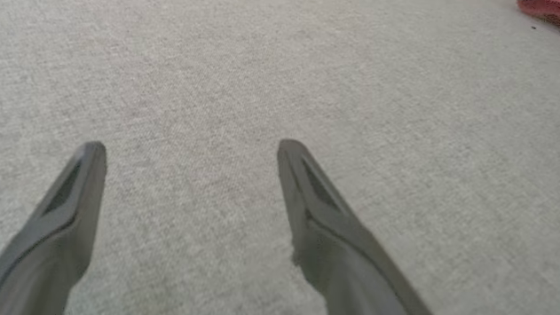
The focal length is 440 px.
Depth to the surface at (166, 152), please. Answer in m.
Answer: 0.141m
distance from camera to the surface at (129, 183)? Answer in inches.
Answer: 5.0in
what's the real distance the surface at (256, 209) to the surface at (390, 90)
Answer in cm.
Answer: 10.6cm
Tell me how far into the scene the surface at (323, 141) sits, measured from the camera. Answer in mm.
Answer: 169mm
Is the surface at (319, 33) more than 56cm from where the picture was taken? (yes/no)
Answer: No
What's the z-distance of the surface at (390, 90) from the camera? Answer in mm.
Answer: 212mm
